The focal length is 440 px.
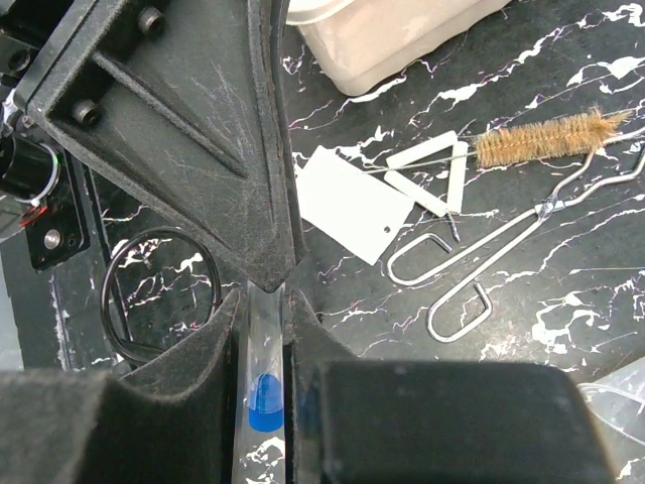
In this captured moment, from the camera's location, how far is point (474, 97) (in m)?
0.352

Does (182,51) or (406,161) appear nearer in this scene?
(182,51)

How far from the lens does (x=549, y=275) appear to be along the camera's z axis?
313 mm

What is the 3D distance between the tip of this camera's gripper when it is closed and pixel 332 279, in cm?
20.4

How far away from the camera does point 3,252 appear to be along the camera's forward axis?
17.62 inches

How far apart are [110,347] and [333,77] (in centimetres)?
30.9

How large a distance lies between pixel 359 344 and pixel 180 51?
0.263 m

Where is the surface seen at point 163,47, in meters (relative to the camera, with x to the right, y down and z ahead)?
(-0.043, -0.052, 0.115)

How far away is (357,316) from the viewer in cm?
33.9

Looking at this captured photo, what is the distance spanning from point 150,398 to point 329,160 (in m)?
0.337

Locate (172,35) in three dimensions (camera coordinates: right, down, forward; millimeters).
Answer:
(-40, -55, 115)

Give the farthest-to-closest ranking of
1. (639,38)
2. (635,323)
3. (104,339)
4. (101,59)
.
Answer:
(104,339) > (639,38) > (635,323) > (101,59)

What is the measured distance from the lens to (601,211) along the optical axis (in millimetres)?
314

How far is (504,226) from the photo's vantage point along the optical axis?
326mm

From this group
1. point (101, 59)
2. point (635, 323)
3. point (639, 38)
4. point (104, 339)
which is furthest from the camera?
point (104, 339)

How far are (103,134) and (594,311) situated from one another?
31.3 cm

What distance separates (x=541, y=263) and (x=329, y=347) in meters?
0.271

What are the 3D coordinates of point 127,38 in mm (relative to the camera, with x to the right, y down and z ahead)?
(-50, -52, 108)

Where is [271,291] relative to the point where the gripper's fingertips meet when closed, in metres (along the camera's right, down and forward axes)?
(0.004, -0.004, -0.014)

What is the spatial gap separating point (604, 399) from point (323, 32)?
0.290 m

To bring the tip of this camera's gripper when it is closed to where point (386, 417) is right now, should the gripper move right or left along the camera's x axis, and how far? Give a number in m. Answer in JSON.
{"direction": "right", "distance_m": 0.024}

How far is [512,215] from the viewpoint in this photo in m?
0.327

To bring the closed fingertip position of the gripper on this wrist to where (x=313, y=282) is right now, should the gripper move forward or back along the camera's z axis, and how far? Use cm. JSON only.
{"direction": "forward", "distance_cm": 20.5}

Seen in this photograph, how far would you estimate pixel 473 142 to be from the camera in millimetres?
344

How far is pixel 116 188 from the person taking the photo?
0.425m

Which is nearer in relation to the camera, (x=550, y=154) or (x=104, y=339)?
(x=550, y=154)

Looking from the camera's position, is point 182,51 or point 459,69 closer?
point 182,51
